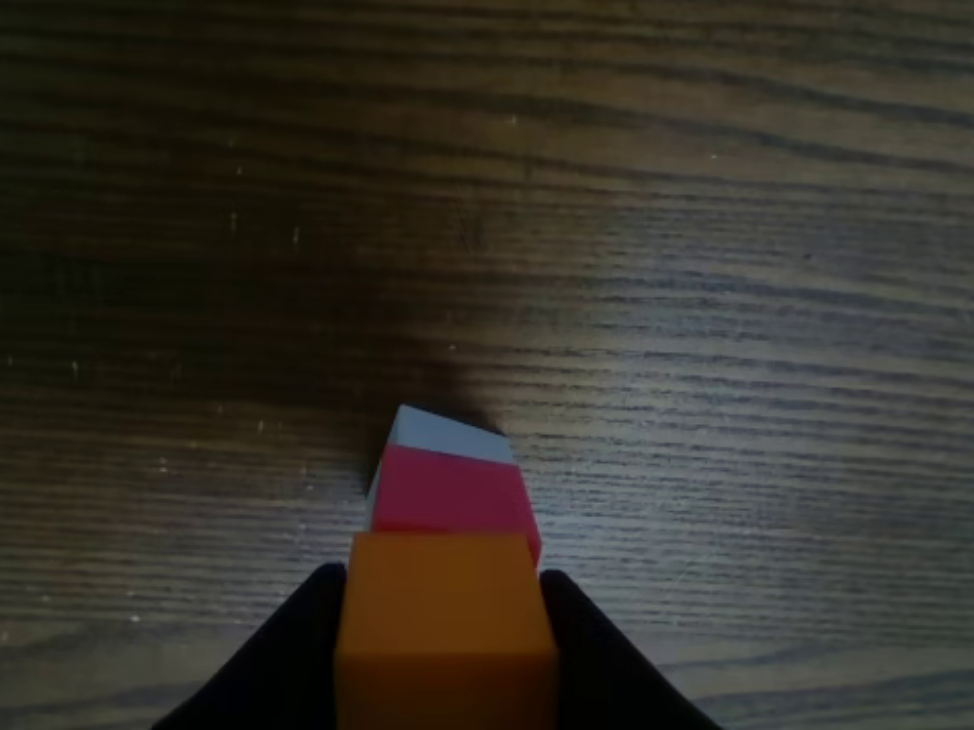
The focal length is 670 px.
Is the orange cube at (443, 661) less than 4cm away from the gripper tips or not? Answer in JSON.

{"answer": true}

